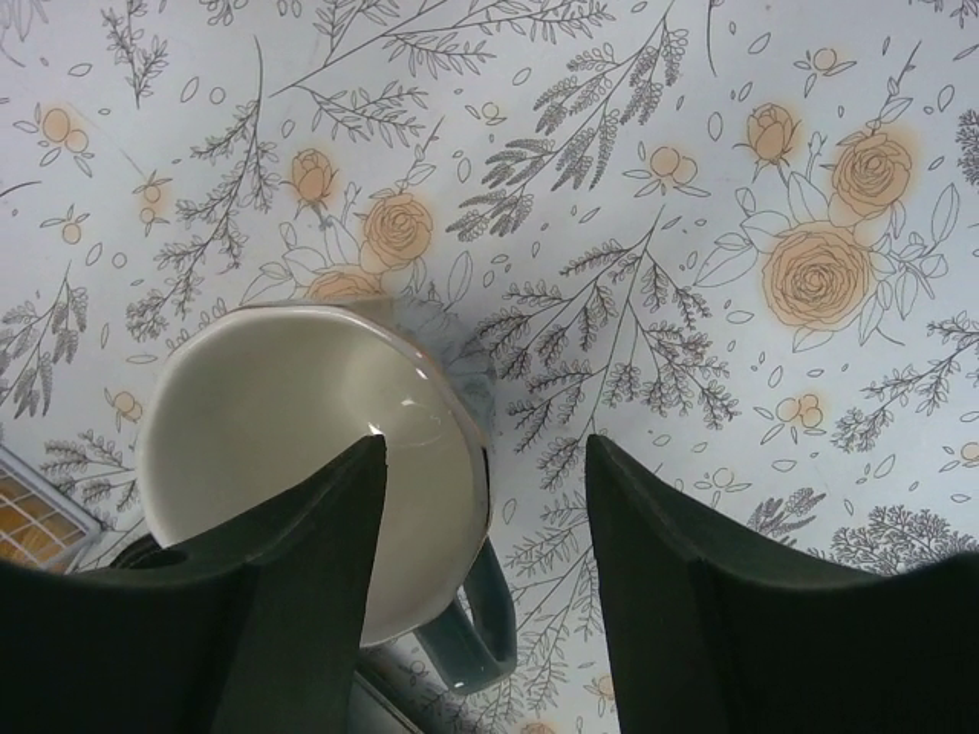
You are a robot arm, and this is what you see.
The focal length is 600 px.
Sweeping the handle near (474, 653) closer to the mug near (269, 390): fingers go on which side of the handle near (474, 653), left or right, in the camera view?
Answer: right
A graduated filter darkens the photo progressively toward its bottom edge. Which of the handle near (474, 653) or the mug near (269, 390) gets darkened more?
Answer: the handle
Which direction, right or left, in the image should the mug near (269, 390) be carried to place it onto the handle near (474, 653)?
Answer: right
